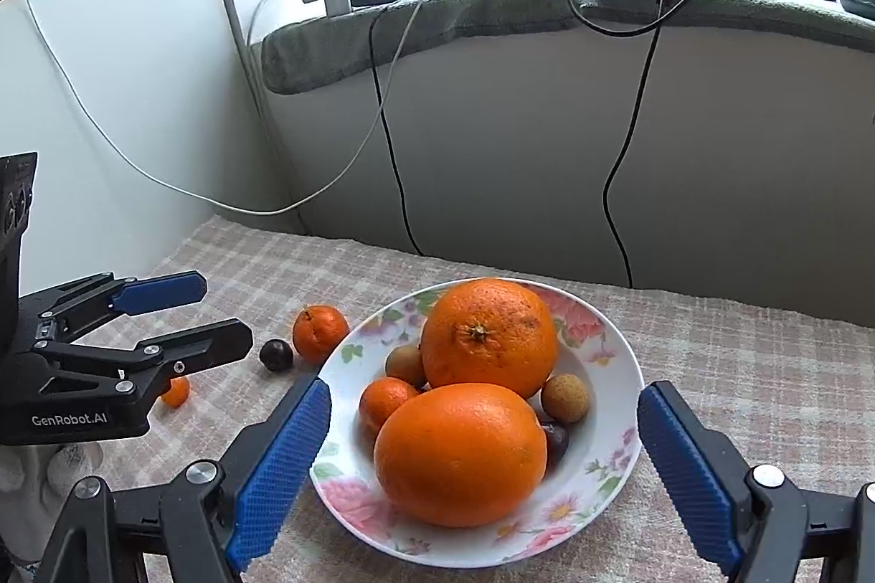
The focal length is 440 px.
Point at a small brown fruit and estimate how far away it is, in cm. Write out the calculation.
Position in the image: (562, 396)
Edge pixels: (551, 417), (580, 380)
Size in pixels = sqrt((580 - 551)**2 + (417 - 380)**2) = 47 px
Physical size ~ 2.4 cm
Distance from the camera = focal length * physical size / size in pixels = 440 * 2.4 / 47 = 22.5 cm
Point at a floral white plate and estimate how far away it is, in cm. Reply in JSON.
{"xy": [586, 480], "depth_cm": 18.1}
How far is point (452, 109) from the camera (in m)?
0.418
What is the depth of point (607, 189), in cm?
40.1
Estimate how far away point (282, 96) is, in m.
0.515
